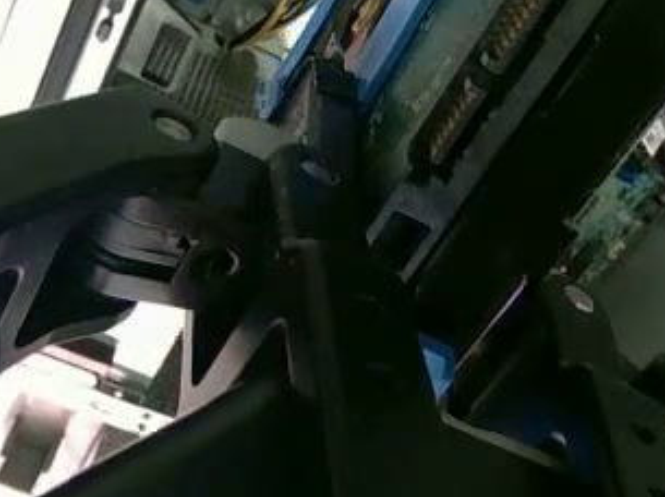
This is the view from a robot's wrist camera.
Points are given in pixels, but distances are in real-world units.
Distance (the spot at pixel (83, 304), the spot at pixel (565, 168)): 6.6 centimetres.
the spot at pixel (565, 168) distance from lens: 11.8 centimetres.
measured depth of the spot at pixel (83, 304): 10.7 centimetres.
